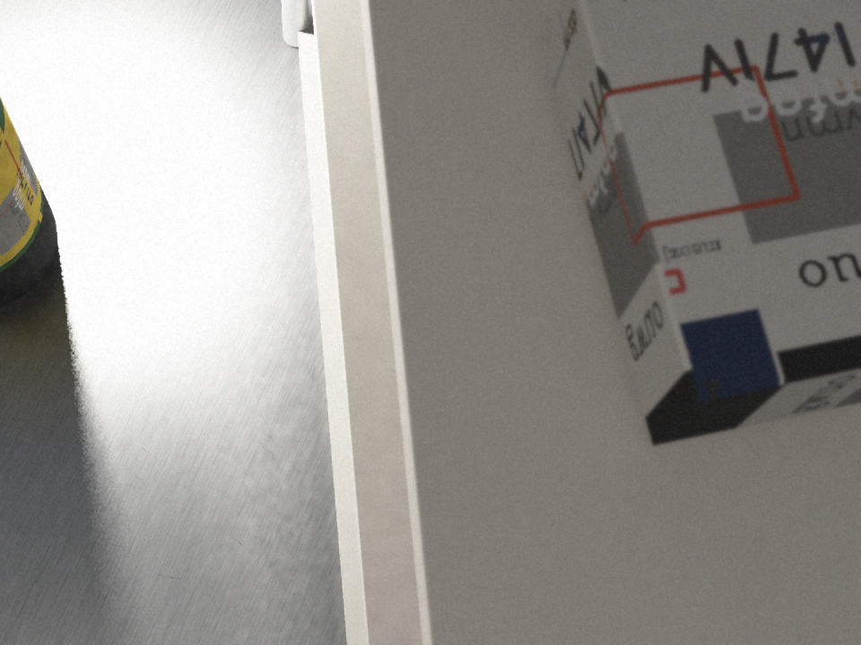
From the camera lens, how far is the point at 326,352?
0.702 m

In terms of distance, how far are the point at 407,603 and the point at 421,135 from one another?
0.759 feet

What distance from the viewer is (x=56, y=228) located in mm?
728

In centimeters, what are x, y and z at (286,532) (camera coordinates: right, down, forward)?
(-6.9, 10.1, 69.2)

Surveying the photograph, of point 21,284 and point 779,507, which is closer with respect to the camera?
point 779,507

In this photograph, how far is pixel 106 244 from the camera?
731 mm

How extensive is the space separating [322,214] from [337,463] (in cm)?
12.9

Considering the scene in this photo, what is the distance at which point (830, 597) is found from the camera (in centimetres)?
22.6

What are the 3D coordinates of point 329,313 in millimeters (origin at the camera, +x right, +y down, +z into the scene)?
(-50, -4, 708)

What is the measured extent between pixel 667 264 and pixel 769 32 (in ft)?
0.142

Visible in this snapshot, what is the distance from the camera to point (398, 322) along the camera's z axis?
0.778ft

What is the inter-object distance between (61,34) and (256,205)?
5.64 inches

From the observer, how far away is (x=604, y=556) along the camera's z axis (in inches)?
8.86

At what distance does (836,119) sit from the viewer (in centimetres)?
22.0

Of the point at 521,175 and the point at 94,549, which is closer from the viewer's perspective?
the point at 521,175

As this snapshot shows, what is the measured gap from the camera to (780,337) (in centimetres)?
20.8

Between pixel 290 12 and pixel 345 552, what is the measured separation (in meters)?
0.278

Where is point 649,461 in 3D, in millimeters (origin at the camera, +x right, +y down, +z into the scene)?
(35, 22, 231)

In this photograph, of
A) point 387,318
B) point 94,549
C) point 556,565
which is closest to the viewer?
point 556,565

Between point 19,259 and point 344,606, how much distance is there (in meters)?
0.226

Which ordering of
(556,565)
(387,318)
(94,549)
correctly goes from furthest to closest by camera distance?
1. (94,549)
2. (387,318)
3. (556,565)

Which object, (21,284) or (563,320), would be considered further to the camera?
(21,284)

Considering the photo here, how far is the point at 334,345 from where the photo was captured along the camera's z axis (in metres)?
0.703
